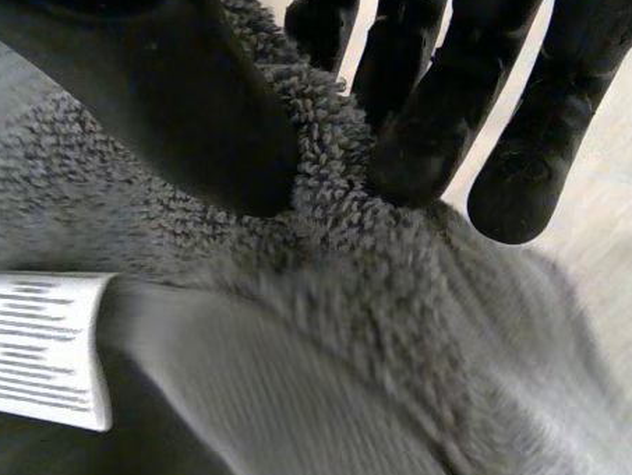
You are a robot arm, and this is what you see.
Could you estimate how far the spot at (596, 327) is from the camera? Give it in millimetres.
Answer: About 505 millimetres.
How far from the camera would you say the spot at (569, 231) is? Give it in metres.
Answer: It's roughly 0.544 metres from the lens.
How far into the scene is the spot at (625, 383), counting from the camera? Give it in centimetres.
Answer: Somewhere near 48.3 centimetres.
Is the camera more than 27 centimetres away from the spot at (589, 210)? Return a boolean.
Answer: true
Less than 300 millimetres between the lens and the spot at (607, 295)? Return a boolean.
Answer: false
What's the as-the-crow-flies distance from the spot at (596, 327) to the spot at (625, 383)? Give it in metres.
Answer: Around 0.055 metres, point to point.
